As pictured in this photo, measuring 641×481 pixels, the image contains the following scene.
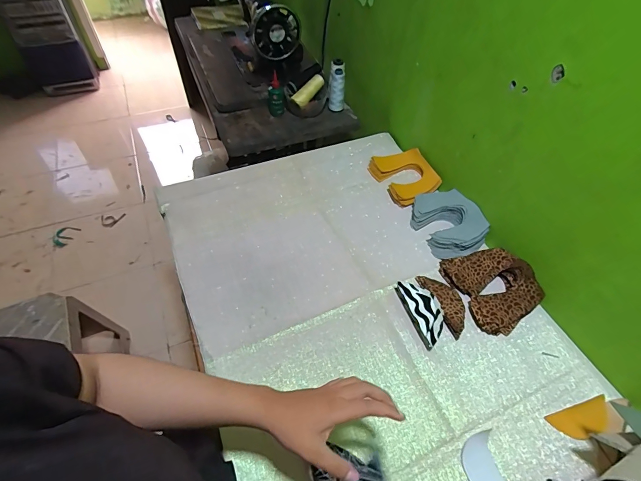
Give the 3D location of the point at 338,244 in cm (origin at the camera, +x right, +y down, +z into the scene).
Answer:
(3.7, 0.9, 72.6)

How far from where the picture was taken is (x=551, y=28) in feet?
1.575

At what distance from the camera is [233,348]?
1.910ft

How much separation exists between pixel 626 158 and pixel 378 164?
48.0 centimetres

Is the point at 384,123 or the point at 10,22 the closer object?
the point at 384,123

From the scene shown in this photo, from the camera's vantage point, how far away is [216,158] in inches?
68.56

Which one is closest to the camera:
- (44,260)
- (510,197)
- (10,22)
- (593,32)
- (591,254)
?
(593,32)

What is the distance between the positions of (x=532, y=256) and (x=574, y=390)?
229 mm

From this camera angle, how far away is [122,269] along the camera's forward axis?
59.75 inches

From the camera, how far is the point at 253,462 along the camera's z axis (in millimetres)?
485

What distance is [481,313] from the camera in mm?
610

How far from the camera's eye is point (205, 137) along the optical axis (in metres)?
2.140

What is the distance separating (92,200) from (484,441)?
1875 millimetres

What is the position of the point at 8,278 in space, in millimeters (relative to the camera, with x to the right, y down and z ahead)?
(-1279, 154, 1437)

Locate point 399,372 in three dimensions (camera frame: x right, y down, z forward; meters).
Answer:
(0.128, 0.214, 0.566)

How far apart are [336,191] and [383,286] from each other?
0.269m

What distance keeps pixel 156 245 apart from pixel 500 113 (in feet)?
4.816

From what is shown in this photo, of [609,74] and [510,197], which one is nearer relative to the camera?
[609,74]

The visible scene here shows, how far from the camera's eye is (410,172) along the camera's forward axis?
849mm

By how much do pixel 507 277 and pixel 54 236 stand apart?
1.769 metres

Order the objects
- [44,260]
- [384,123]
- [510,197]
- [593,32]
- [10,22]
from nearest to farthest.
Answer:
[593,32] → [510,197] → [384,123] → [44,260] → [10,22]

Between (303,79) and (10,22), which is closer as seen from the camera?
(303,79)

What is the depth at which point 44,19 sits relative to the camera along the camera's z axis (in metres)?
1.798
